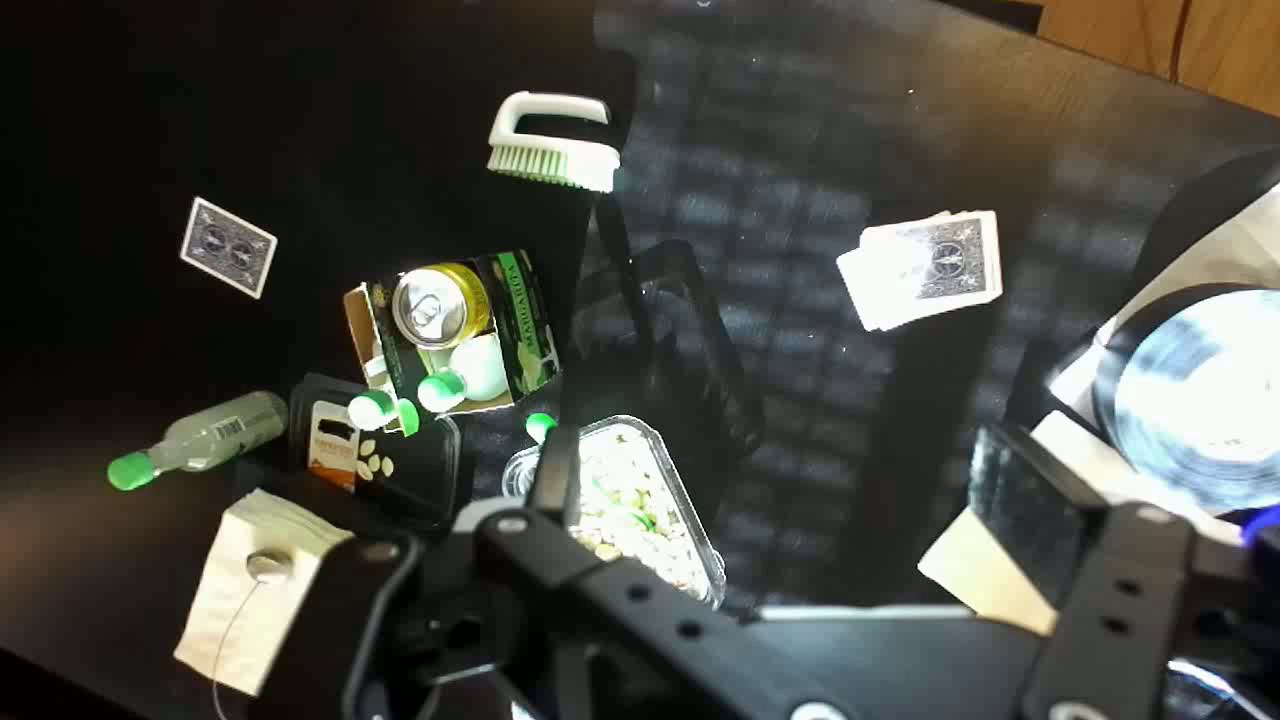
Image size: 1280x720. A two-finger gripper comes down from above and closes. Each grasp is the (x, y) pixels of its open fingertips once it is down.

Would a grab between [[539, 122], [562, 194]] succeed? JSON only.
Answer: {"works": true}

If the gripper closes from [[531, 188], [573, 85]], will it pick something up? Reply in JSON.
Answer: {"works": true}

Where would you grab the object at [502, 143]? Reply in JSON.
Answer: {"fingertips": [[548, 192], [565, 83]]}

